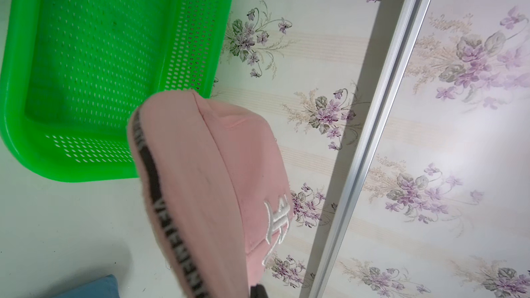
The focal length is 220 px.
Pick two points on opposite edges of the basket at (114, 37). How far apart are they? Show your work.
Real size: about 27.4 cm
Opposite edges: (0, 76), (214, 76)
Size in pixels = 214 - 0 = 214 px
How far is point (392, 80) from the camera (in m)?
0.32
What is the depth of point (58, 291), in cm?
36.0
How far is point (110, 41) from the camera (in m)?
0.32
